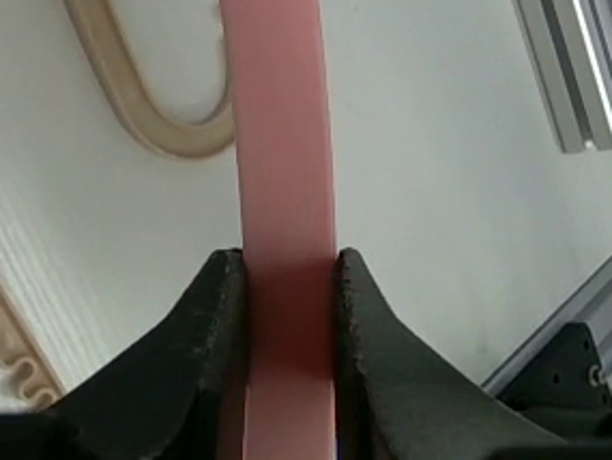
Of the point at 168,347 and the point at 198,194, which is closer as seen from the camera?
the point at 168,347

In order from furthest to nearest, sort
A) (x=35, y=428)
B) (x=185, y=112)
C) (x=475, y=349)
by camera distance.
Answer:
(x=475, y=349)
(x=185, y=112)
(x=35, y=428)

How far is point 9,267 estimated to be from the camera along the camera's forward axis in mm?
310

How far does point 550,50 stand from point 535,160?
7.1 cm

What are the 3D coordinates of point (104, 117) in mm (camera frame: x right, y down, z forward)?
(-82, -46, 337)

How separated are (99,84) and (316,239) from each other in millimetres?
226

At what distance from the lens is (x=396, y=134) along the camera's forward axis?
455mm

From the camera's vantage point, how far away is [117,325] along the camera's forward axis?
1.113ft

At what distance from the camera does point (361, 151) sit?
43.6cm

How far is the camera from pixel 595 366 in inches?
21.93

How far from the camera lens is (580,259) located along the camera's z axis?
0.574 meters

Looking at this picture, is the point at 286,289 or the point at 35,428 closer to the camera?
the point at 35,428

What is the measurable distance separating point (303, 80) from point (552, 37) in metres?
0.446

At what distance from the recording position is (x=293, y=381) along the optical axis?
0.463 feet

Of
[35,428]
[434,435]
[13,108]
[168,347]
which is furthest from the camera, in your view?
[13,108]

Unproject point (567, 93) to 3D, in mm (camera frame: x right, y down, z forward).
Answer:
(170, -89, 544)

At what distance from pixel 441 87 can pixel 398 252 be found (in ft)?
0.338

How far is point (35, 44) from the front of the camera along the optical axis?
318mm

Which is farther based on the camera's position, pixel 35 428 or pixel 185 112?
pixel 185 112

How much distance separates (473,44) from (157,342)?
0.438m

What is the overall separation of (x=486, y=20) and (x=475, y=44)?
0.84 inches

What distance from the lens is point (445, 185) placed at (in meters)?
0.481

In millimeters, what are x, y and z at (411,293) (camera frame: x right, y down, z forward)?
(56, 33, 459)
